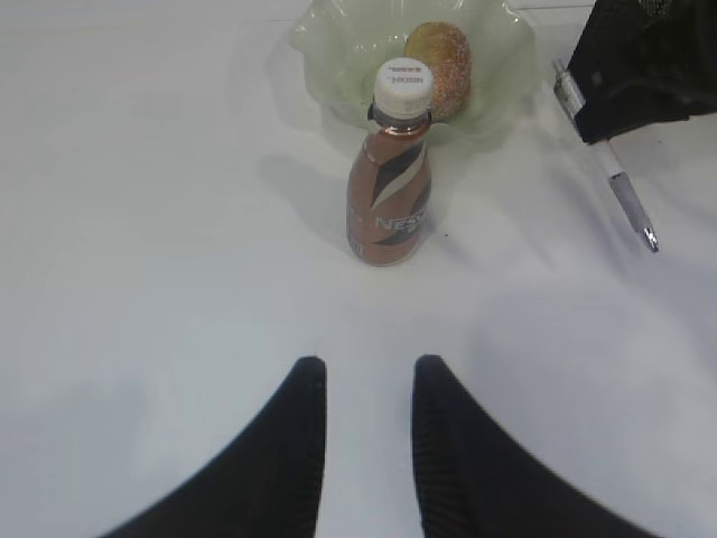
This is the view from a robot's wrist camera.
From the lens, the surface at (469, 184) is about 47.4 cm away.
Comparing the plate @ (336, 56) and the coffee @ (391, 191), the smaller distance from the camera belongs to the coffee.
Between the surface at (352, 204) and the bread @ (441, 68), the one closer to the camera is the surface at (352, 204).
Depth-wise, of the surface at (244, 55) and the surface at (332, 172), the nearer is the surface at (332, 172).
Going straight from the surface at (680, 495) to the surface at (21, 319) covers 45.4 cm.
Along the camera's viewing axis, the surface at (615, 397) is 37.8 cm out.
